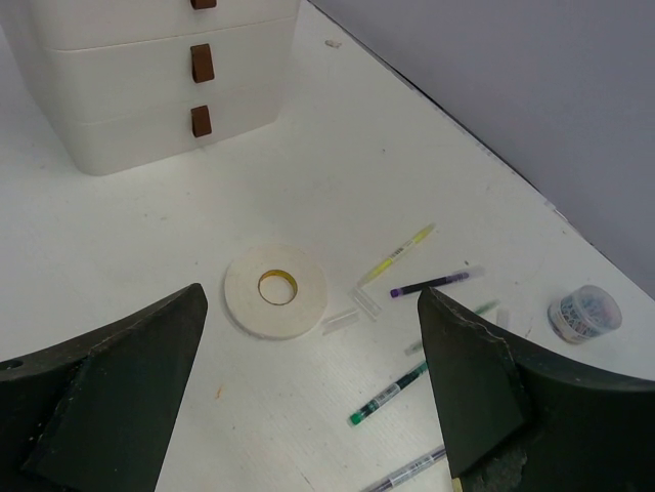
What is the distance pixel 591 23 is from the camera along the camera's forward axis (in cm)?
52.7

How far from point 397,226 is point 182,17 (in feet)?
1.086

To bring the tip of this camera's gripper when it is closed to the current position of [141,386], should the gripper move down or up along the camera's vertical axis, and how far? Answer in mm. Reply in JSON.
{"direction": "down", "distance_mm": 17}

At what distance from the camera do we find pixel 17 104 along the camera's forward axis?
474mm

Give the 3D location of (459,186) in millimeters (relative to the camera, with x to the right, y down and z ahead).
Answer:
(198, -100, 605)

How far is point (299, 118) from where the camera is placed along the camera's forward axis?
590 mm

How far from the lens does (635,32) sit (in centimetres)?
50.1

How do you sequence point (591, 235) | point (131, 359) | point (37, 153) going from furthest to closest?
1. point (591, 235)
2. point (37, 153)
3. point (131, 359)

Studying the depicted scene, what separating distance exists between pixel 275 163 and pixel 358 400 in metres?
0.312

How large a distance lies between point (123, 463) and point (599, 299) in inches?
21.35

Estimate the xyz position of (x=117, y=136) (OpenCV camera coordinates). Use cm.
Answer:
(-22.3, -12.2, 42.0)

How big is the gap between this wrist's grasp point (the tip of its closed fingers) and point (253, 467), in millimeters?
256

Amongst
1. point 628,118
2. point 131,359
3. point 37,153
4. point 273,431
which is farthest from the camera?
point 628,118

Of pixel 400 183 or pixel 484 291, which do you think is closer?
pixel 484 291

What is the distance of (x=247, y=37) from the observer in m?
0.427

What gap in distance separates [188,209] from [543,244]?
49.5 cm

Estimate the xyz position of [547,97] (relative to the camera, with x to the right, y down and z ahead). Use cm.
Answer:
(33.5, -23.5, 60.6)

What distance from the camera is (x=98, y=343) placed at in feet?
0.291

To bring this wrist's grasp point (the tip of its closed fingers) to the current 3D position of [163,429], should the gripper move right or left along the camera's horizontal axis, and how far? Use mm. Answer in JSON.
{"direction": "left", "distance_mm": 40}

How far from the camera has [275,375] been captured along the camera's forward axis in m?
0.383

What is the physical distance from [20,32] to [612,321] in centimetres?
68.8

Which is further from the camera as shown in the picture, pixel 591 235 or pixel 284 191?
pixel 591 235

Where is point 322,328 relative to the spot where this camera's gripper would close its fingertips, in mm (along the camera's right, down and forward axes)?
(1, 63, 271)

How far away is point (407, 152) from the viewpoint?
0.616 meters

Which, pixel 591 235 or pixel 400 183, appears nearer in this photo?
pixel 400 183

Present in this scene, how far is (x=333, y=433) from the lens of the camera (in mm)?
368

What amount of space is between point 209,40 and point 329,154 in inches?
8.66
